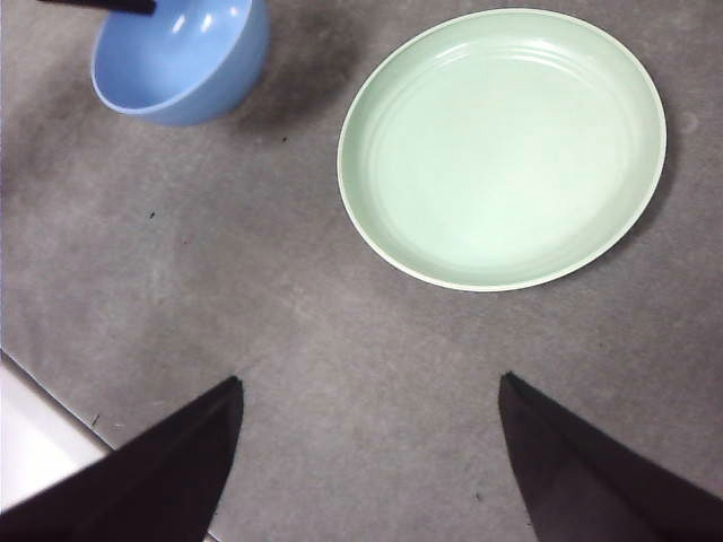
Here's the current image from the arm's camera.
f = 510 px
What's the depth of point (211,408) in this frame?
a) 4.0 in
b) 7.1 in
a) 4.0 in
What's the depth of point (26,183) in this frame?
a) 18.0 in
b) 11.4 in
a) 18.0 in
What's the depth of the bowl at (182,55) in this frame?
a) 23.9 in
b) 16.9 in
b) 16.9 in
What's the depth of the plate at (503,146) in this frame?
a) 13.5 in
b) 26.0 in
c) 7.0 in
a) 13.5 in
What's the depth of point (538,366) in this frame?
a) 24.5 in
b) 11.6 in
b) 11.6 in
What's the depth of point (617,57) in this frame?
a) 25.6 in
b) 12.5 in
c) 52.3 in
b) 12.5 in
